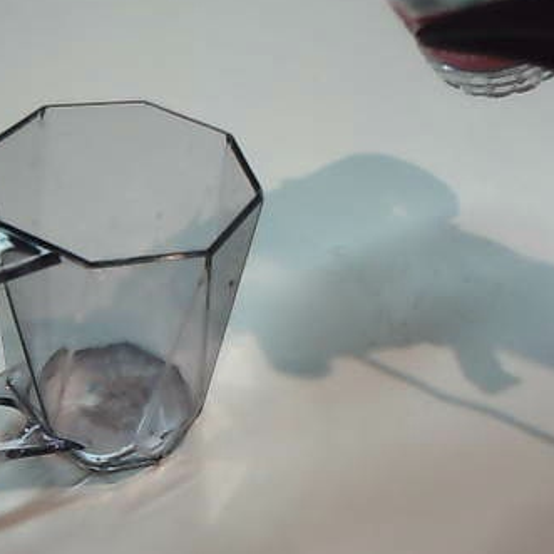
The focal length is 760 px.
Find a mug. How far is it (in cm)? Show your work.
Position in the image: (111, 213)
Edges: (8, 457), (112, 102)
Apparent span = sqrt((112 - 8)**2 + (457 - 102)**2) = 370 px
Physical span ~ 12.2 cm
Distance from the camera = focal length * physical span / apparent span = 760 * 12.2 / 370 = 25.1 cm
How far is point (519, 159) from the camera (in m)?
0.432
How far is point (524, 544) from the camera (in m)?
0.259
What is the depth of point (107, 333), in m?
0.211
